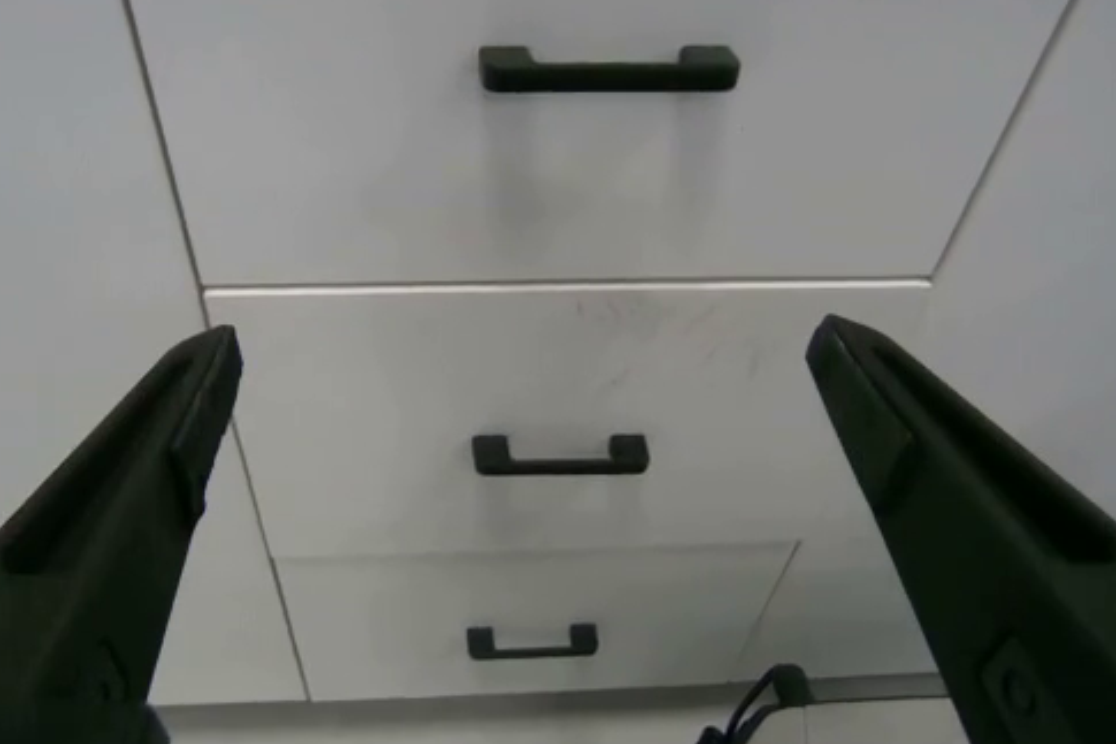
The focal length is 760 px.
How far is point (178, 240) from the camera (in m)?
0.326
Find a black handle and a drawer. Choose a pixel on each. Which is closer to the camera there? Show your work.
Black handle: at (705, 70), depth ≈ 28.4 cm
Drawer: at (383, 611), depth ≈ 51.9 cm
Comparison: 28.4 < 51.9
Answer: black handle
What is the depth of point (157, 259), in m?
0.330
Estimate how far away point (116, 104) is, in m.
0.287
